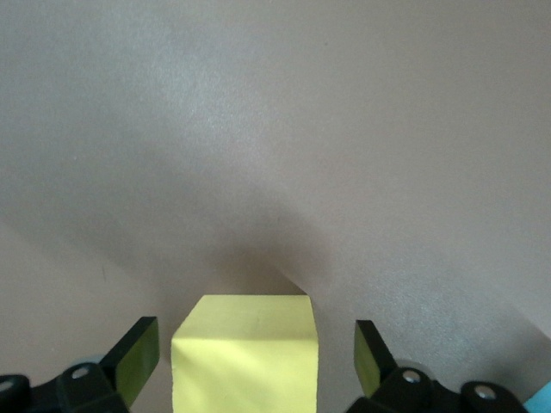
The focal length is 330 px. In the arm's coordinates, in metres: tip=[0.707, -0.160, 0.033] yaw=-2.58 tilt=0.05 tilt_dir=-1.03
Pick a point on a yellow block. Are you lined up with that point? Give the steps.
Yellow block: pixel (245, 348)
Spot straight below the gripper: (257, 336)
Error right in the picture ≈ -0.003 m
Error up in the picture ≈ 0.005 m (as if seen from straight overhead; perspective puts the point's pixel below the landing spot)
Picture right, in the arm's axes = (cos(yaw), sin(yaw)) = (cos(-2.58), sin(-2.58)) = (-0.846, -0.533)
Picture up, in the arm's axes = (-sin(yaw), cos(yaw)) = (0.533, -0.846)
Move = error right × picture right + error up × picture up = -0.003 × (-0.846, -0.533) + 0.005 × (0.533, -0.846) = (0.005, -0.003) m
Target = tip + move = (0.707, -0.160) + (0.005, -0.003) = (0.712, -0.163) m
Length of the move = √(0.005² + (-0.003)²) = 0.006 m
Lined up (within 0.02 m)? 0.006 < 0.02, so yes
